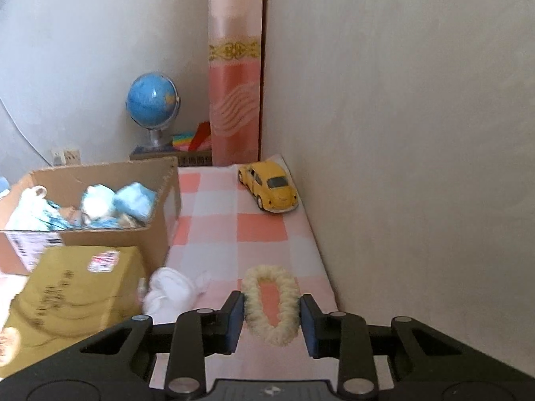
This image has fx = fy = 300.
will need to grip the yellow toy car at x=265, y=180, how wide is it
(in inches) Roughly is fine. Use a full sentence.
The physical width of the yellow toy car at x=265, y=180 comes out to 2 in.

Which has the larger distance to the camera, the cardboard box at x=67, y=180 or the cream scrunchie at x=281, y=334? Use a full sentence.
Between the cream scrunchie at x=281, y=334 and the cardboard box at x=67, y=180, the one that lies farther from the camera is the cardboard box.

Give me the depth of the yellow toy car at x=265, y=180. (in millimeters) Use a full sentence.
Relative to the camera, the yellow toy car at x=265, y=180 sits at a depth of 359 mm.

